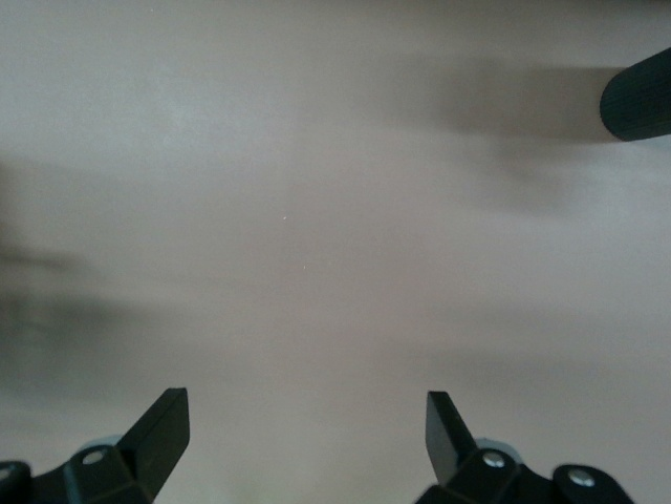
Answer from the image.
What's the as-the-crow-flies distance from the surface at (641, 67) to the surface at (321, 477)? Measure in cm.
70.2
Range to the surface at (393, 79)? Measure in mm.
544
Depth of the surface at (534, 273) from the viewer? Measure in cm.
57.5
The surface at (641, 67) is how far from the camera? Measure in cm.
46.3
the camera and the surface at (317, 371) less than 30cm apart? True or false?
false
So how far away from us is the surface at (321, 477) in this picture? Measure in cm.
63.7
